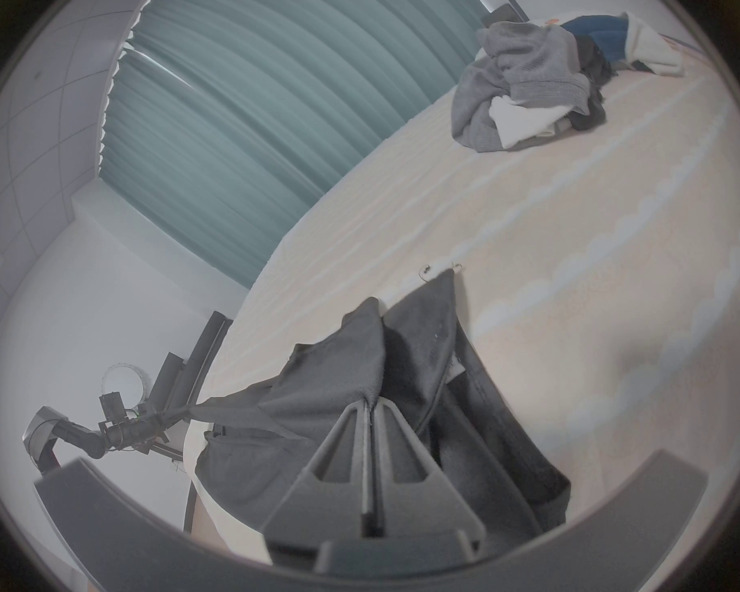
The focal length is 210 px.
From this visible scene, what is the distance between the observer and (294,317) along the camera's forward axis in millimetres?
363

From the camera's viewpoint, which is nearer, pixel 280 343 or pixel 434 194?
pixel 434 194

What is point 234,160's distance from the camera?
4.137 ft

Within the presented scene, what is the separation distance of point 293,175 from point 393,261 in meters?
1.552

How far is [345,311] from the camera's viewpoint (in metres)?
0.251

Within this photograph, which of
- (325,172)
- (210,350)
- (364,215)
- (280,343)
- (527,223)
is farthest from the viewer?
(210,350)

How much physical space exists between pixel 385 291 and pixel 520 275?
12.7 cm

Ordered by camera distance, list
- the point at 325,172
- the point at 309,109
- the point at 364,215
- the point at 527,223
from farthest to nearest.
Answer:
the point at 325,172 → the point at 309,109 → the point at 364,215 → the point at 527,223

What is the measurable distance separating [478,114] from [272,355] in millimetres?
504

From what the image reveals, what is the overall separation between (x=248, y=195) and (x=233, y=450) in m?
1.852

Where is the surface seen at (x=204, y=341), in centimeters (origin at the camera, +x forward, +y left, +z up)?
(182.2, 174.5, -48.9)

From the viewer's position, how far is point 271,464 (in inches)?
6.75

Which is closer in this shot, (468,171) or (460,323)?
(460,323)

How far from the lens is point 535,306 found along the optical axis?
0.347ft

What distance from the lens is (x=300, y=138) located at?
1172mm

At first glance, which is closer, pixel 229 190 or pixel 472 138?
pixel 472 138

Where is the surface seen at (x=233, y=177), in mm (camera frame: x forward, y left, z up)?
(1367, 1106, 969)

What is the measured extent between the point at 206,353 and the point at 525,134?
259.8 centimetres

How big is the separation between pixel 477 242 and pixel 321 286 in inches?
10.05

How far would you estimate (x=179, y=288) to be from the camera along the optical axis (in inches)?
69.88

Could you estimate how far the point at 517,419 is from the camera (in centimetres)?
8.3

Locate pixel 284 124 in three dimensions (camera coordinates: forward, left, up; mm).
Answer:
(1094, 573, 1149)

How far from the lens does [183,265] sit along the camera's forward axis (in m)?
1.843
